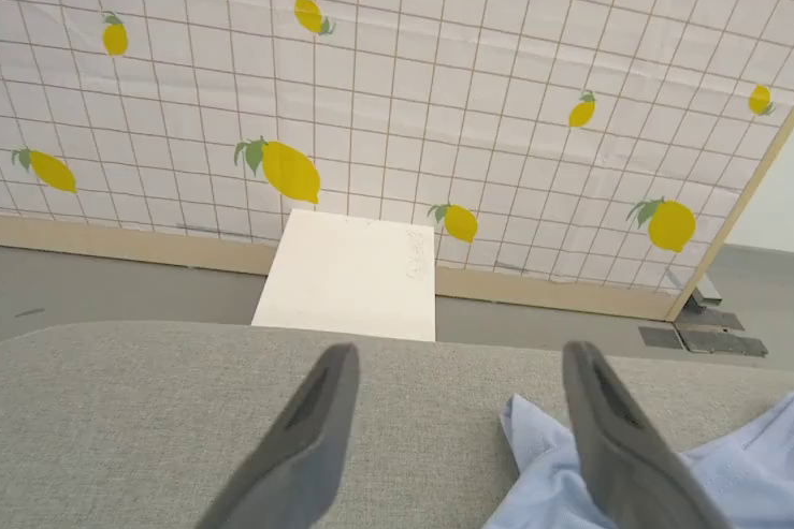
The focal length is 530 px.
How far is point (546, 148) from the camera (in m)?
0.695
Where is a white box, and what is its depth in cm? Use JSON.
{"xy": [349, 276], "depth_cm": 67.5}
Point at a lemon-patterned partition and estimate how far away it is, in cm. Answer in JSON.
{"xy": [356, 94], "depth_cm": 64.4}
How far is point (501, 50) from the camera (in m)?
0.613
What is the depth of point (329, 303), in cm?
63.4
